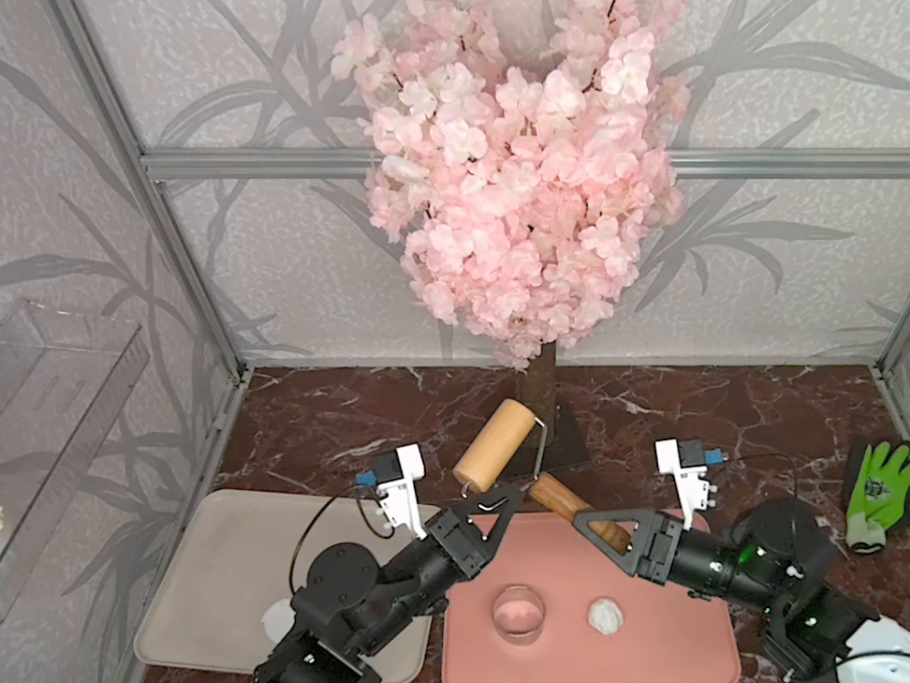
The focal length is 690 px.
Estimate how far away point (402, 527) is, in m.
0.653
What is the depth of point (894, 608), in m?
0.944
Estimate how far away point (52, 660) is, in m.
0.821
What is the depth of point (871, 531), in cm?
99.1
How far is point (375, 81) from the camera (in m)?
0.645
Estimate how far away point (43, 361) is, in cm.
80.1
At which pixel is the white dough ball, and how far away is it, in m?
(605, 616), 0.899 m
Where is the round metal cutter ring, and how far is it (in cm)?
(518, 610), 92.7 cm
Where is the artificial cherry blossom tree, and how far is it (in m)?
(521, 195), 0.644 m
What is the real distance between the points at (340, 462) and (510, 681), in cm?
44.6
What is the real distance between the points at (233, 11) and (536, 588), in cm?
81.0
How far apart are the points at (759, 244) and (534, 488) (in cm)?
64.1
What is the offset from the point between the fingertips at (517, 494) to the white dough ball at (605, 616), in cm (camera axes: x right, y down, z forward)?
11.0, 18.2, 20.9
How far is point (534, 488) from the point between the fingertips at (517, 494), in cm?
1.8
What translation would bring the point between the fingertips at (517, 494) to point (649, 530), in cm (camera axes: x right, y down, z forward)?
12.3, 2.8, -5.3
